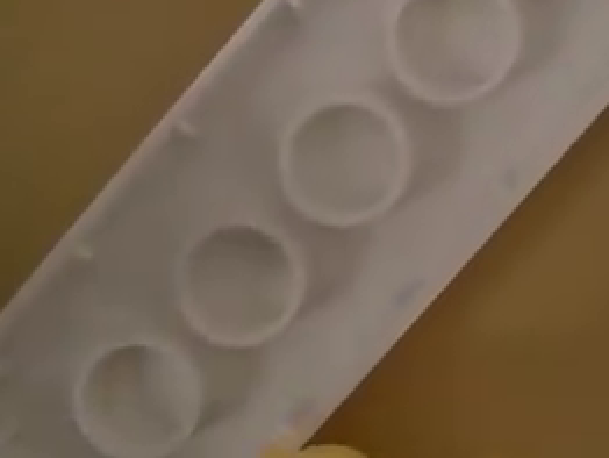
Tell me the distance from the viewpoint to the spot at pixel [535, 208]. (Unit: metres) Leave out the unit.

0.103

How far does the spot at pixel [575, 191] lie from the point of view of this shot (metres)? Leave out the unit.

0.102

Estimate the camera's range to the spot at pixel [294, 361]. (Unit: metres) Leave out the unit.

0.092

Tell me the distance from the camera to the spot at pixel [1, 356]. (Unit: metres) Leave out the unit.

0.093

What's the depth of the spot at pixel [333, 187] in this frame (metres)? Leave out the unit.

0.093

